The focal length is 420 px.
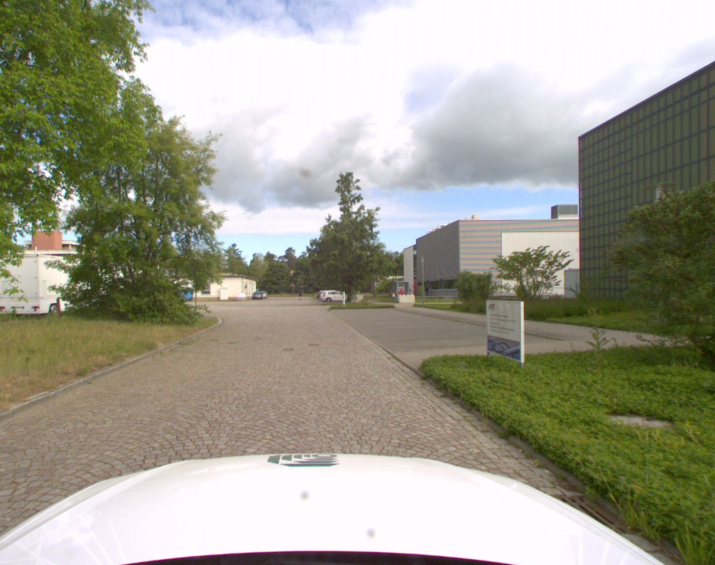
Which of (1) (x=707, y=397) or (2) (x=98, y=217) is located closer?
(1) (x=707, y=397)

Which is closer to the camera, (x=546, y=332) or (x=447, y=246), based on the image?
(x=546, y=332)

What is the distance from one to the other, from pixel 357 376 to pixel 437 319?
13.7m

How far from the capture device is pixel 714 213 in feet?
24.2

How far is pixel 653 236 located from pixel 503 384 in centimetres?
414

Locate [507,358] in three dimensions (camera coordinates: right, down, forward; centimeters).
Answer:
(250, 130, 776)

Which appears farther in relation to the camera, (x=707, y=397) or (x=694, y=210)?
(x=694, y=210)

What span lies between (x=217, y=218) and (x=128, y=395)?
980 cm

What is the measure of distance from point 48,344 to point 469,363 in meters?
8.97

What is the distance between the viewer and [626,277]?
318 inches

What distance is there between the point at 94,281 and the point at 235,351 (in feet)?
29.2

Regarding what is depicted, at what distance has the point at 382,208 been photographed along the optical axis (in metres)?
45.7

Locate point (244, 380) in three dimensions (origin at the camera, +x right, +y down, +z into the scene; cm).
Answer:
(-202, 169, 717)

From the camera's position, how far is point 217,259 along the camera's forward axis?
52.9 ft

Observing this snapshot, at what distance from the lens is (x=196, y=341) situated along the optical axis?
13.3 m

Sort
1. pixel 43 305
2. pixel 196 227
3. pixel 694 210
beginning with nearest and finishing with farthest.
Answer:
pixel 694 210 → pixel 196 227 → pixel 43 305

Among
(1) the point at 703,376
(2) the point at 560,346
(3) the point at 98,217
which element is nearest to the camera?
(1) the point at 703,376

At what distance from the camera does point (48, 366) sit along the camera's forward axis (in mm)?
6949

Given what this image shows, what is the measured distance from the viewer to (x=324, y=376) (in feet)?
25.8

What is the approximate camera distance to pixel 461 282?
35.5 metres

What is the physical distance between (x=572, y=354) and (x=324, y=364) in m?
4.69

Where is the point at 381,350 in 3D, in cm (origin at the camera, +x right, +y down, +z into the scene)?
(56, 179, 1153)

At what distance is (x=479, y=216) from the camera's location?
58079 mm
